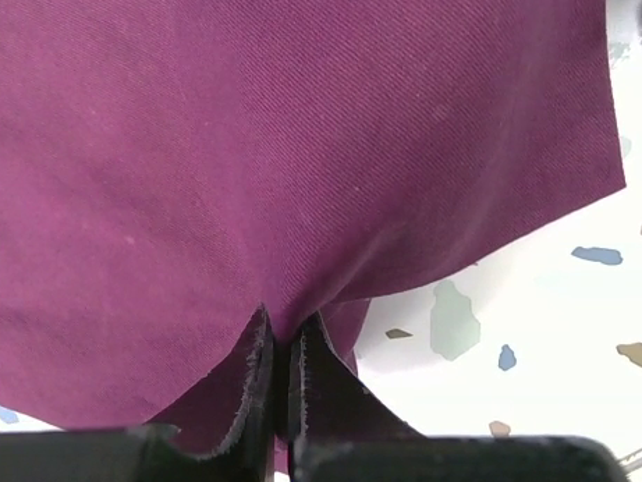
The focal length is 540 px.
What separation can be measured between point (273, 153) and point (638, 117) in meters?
0.12

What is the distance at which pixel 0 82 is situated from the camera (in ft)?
0.50

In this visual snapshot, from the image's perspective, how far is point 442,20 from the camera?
0.359ft

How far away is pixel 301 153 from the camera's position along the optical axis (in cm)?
11.3

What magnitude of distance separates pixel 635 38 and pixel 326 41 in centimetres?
10.6

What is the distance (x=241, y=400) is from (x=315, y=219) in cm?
4.3

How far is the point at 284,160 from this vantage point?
0.11m

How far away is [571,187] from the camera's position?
0.14 m

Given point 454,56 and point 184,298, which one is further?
point 184,298

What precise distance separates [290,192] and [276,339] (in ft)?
0.10

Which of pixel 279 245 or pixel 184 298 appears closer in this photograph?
pixel 279 245

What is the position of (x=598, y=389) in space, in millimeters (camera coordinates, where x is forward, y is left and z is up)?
(205, -105, -56)

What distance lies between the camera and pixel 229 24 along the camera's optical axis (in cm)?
11.4

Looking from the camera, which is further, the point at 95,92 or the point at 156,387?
the point at 156,387

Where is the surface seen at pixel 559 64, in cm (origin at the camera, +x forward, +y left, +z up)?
(12.8, -5.7, 4.2)

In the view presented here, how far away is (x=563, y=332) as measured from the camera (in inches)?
7.87

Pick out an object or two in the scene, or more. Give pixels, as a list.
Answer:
- cloth [216,95]

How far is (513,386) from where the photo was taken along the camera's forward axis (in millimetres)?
214
